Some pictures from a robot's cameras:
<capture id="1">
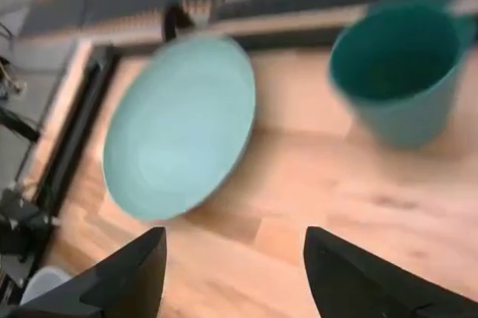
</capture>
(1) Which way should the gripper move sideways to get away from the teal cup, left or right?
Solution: left
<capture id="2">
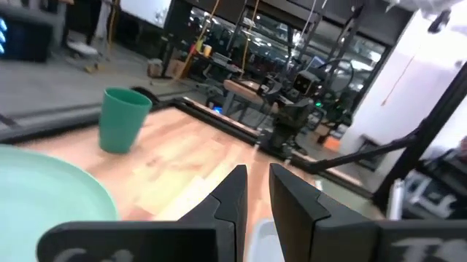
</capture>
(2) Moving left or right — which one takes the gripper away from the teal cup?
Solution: right
